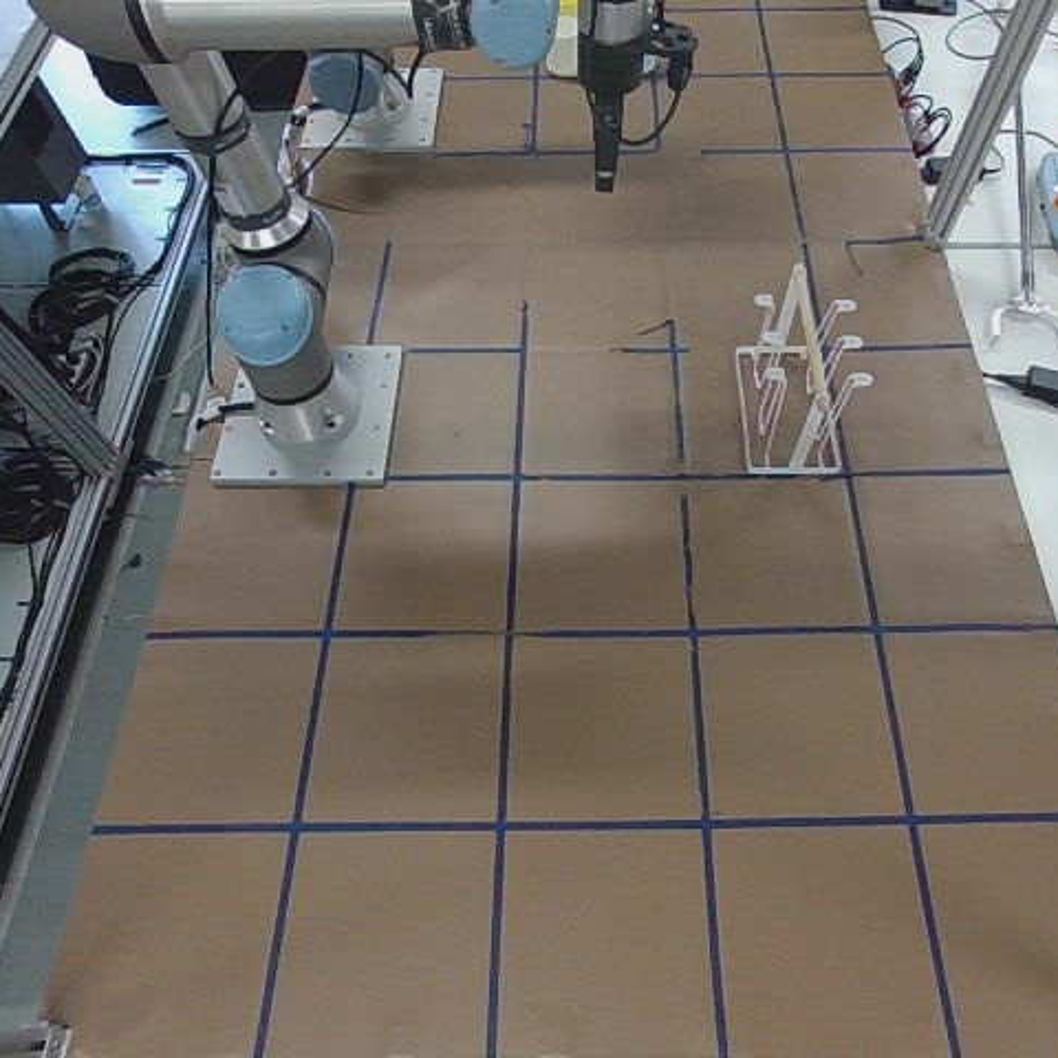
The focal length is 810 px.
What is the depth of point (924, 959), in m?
0.871
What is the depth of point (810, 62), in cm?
167.1
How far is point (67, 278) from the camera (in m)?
2.287
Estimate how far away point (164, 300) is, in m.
2.261
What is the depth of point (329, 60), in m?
1.306
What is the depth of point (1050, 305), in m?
1.424
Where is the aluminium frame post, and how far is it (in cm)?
(1021, 42), 109.8 cm
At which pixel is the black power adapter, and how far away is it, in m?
(1050, 380), 1.325 m
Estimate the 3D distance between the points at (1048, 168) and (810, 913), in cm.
144.8
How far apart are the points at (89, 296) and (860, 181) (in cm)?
200.8
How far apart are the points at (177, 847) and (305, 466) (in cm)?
51.9
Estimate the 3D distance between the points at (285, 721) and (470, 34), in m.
0.787
